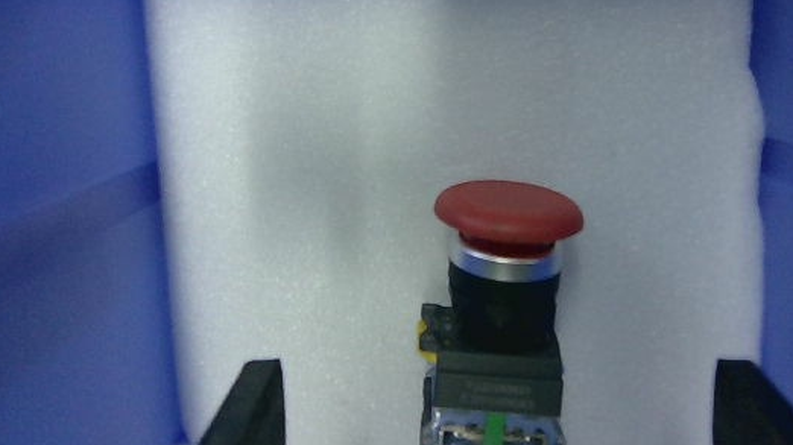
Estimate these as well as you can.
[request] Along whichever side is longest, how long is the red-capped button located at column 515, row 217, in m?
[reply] It comes to about 0.036 meters.
